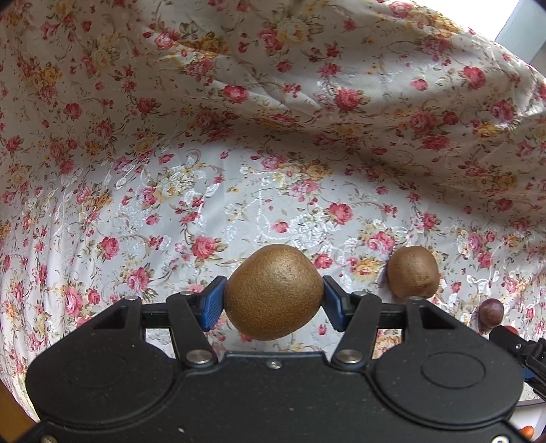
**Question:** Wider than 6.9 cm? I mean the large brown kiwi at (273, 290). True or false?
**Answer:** false

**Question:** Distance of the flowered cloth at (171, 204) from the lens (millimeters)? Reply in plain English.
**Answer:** Looking through the camera, the flowered cloth at (171, 204) is about 247 mm away.

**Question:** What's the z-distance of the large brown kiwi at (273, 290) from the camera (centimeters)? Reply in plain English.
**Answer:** The estimated depth of the large brown kiwi at (273, 290) from the camera is 11.9 cm.

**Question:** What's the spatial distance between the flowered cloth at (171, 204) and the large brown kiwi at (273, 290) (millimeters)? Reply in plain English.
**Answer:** Straight-line distance, the flowered cloth at (171, 204) to the large brown kiwi at (273, 290): 174 mm.

